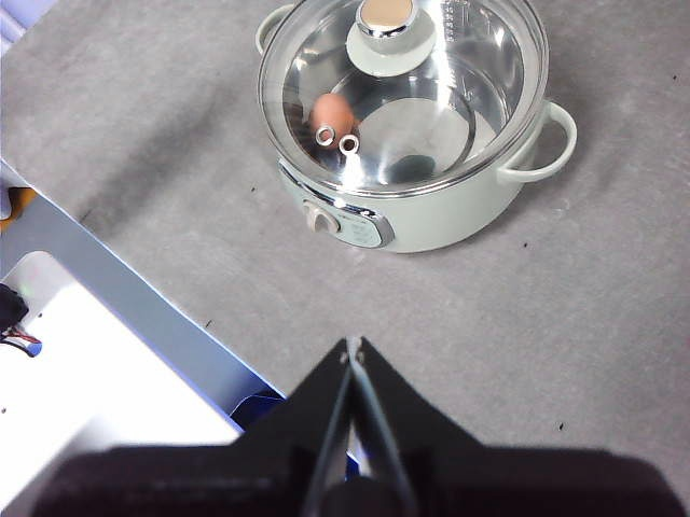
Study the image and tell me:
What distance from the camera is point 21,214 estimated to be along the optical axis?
1588 mm

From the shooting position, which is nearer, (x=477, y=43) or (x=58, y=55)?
(x=477, y=43)

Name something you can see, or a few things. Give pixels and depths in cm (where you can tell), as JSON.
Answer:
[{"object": "seated glass lid", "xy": [399, 97]}, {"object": "pot", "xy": [432, 217], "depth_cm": 39.8}]

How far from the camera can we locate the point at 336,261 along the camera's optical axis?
19.90 inches

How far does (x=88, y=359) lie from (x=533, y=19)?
1.737 ft

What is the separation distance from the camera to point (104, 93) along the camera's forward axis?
651mm

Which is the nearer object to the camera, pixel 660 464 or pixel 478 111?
pixel 660 464

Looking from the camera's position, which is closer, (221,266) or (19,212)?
(221,266)

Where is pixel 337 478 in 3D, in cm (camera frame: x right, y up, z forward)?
(-0.3, -4.8, 10.6)

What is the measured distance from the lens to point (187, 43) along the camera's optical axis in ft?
2.15

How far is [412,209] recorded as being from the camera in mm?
382

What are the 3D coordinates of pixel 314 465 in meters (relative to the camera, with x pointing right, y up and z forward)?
(-0.006, -0.032, 0.075)

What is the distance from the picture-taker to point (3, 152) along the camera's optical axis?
2.124 feet

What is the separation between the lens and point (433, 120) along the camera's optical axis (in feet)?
1.66

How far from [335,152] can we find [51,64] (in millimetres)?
525

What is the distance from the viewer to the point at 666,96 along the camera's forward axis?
49.7 cm

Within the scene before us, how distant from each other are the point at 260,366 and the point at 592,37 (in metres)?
0.50

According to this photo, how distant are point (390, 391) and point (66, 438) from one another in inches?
20.03
